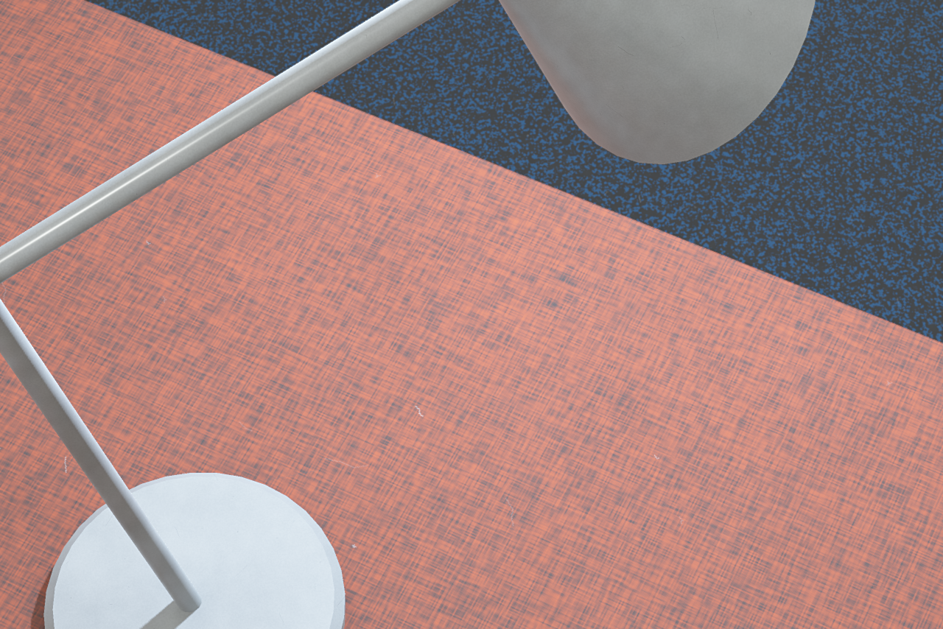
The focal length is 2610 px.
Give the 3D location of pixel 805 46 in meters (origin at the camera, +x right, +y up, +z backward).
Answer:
(0.310, 0.249, -2.419)

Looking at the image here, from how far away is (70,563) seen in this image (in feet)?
4.198

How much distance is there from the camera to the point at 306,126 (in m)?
1.445

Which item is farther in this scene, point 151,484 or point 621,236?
point 621,236

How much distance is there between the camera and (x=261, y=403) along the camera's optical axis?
134.9 cm

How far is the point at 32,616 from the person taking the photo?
1.284 meters

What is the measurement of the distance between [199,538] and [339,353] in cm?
13.6

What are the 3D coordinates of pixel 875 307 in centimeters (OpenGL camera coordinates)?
(35.1, 0.6, -226.4)

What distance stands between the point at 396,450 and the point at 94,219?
0.386 metres

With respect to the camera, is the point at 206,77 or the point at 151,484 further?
the point at 206,77

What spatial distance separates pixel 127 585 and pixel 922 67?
4.345 ft

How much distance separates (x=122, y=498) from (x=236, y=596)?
137 millimetres

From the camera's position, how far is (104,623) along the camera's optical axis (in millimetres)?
1262

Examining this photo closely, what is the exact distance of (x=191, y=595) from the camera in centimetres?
125.3

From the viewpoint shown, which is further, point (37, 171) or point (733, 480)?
point (37, 171)

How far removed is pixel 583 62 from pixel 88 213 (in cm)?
19.5

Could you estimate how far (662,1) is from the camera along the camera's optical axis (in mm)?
967

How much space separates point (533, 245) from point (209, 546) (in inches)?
9.91

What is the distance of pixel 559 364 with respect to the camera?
1362mm

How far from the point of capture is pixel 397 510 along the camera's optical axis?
1.316 metres

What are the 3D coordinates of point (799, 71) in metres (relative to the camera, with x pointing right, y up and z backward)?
(0.303, 0.225, -2.403)
